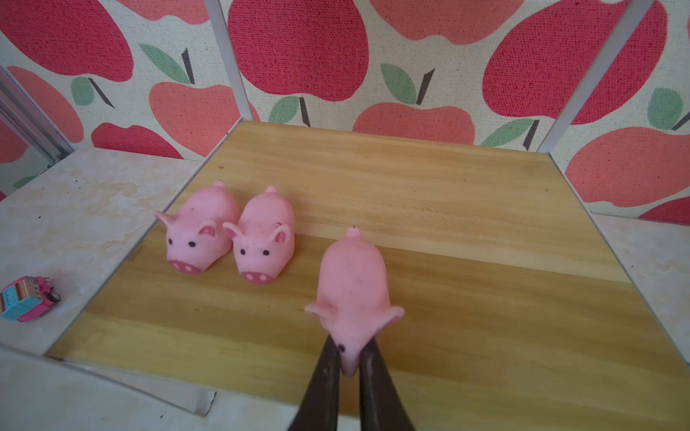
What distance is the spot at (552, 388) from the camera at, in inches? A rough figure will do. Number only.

4

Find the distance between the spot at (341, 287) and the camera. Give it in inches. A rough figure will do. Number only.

3

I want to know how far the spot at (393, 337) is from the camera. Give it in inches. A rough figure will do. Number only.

5

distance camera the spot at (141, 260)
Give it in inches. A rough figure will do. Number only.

6

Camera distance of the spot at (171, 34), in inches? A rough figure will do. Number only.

13

